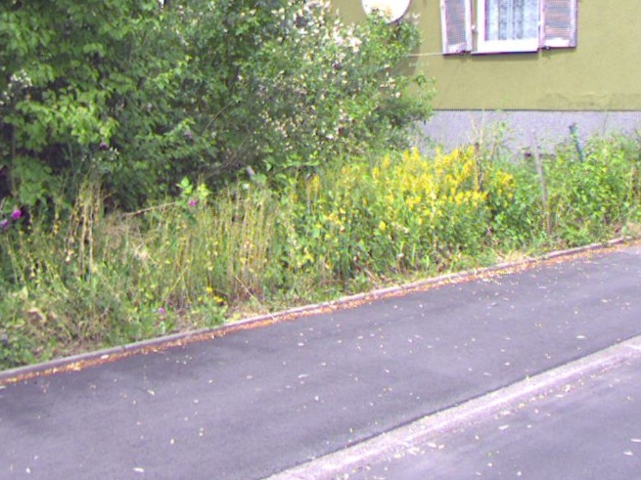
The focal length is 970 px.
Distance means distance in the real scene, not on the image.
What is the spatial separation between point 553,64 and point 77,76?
9.28 metres

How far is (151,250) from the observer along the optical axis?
6.72m

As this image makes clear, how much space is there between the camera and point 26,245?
255 inches

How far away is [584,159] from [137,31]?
20.1 ft

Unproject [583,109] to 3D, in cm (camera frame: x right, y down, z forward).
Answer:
(347, -176, 1449)

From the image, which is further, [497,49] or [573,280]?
[497,49]

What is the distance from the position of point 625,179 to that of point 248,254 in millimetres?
6447

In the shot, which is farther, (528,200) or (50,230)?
(528,200)

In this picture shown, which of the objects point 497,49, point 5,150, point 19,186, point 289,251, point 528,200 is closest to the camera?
point 19,186

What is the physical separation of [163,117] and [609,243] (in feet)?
18.2

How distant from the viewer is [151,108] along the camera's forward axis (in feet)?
27.5

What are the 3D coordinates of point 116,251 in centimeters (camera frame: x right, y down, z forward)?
(-140, 9, 671)

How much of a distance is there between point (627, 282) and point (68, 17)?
5.10m

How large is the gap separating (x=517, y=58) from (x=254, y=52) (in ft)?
22.5

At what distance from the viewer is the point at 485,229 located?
995 centimetres

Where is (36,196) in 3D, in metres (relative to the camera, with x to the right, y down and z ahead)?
(-2.05, -0.27, 6.91)

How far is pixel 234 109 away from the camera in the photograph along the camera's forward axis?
8734mm

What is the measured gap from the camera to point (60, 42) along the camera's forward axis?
22.5 ft

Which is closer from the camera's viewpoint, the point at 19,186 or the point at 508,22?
the point at 19,186

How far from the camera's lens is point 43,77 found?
649 cm

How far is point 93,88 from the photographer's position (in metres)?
7.34

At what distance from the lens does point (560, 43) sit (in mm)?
14525

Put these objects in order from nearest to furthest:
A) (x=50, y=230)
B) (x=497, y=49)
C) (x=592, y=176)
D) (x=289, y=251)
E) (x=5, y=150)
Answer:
(x=50, y=230) → (x=5, y=150) → (x=289, y=251) → (x=592, y=176) → (x=497, y=49)
